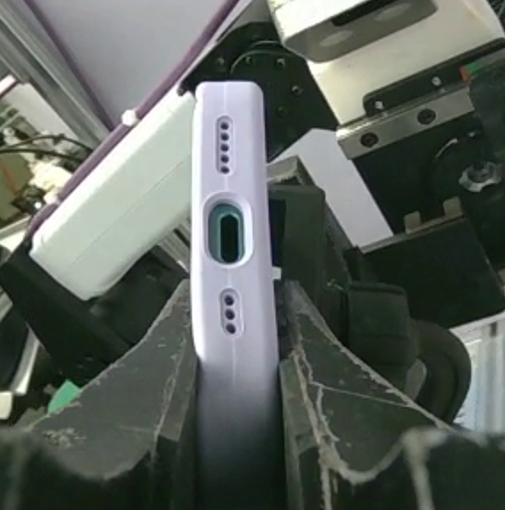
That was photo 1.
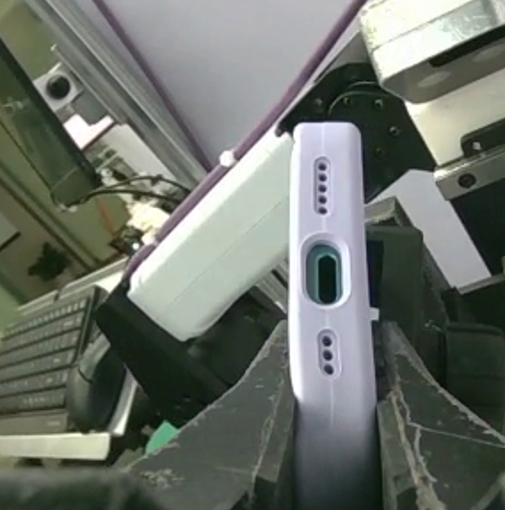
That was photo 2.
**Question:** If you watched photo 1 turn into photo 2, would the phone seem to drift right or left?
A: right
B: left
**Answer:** A: right

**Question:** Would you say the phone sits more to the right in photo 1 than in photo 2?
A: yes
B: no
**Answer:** B: no

